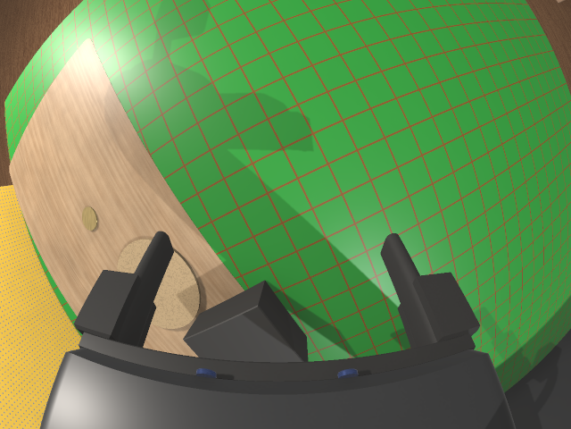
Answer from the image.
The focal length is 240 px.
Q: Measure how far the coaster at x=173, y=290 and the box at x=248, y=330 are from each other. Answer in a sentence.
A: The distance from the coaster at x=173, y=290 to the box at x=248, y=330 is 90 millimeters.
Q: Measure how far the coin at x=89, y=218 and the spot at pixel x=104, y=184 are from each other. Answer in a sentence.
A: The distance from the coin at x=89, y=218 to the spot at pixel x=104, y=184 is 44 millimeters.
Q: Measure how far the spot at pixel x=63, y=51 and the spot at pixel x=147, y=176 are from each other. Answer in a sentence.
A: The distance from the spot at pixel x=63, y=51 to the spot at pixel x=147, y=176 is 245 millimeters.
